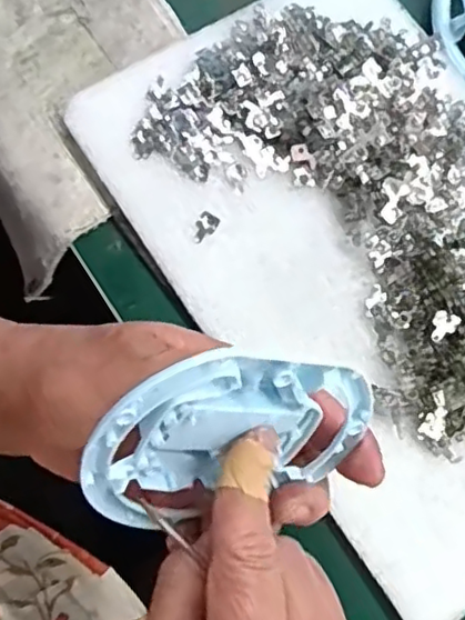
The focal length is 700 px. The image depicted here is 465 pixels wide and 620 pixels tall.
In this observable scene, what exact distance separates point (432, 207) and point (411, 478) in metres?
0.132

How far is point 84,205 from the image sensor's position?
36.0 centimetres

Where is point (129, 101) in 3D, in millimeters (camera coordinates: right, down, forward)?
(-52, -106, 361)

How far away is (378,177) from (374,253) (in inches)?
1.50

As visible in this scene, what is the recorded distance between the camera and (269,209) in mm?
352

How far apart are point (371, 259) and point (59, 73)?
19.2 centimetres

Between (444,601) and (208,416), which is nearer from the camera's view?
(208,416)

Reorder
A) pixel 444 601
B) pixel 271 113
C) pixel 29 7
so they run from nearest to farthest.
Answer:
pixel 444 601
pixel 271 113
pixel 29 7

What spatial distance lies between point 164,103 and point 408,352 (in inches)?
6.88

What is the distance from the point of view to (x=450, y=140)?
346 mm

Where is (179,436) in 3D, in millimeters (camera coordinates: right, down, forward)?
(-18, 44, 246)

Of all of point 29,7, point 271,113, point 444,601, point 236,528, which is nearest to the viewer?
point 236,528

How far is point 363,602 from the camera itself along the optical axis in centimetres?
32.1

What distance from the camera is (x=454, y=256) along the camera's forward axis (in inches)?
13.15

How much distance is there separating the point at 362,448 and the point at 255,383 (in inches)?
2.16

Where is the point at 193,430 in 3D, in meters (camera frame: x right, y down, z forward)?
(-0.013, 0.042, 0.246)

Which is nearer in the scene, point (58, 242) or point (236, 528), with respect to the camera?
point (236, 528)

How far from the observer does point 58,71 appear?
37.8 cm

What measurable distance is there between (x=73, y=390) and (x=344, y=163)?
6.88 inches

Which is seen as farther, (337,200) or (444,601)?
(337,200)

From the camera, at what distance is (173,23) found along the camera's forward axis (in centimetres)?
38.9

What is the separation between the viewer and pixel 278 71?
1.153 feet

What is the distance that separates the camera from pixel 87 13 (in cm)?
38.5
